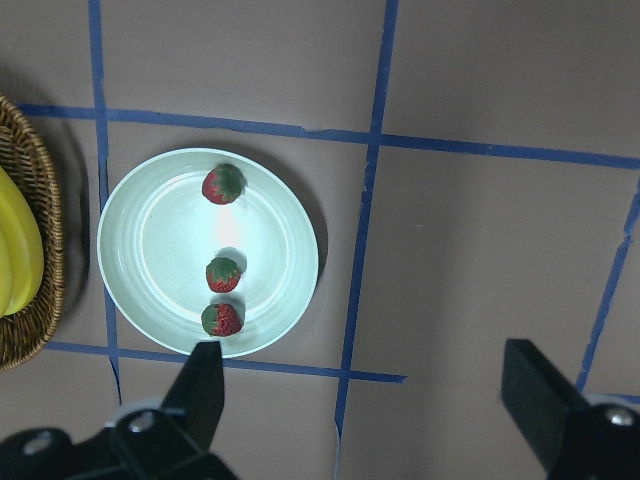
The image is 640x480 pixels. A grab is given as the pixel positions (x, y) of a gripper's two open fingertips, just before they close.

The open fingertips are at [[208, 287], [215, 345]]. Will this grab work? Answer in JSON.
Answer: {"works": true}

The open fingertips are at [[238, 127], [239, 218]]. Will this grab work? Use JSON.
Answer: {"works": true}

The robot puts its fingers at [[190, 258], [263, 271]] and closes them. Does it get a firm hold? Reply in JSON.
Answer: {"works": true}

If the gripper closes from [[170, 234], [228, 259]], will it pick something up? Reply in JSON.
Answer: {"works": false, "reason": "finger_hits_object"}

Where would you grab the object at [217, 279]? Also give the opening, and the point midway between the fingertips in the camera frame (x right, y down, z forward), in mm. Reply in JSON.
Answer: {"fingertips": [[201, 254], [250, 283]], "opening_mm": 53, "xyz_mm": [-95, 29, 438]}

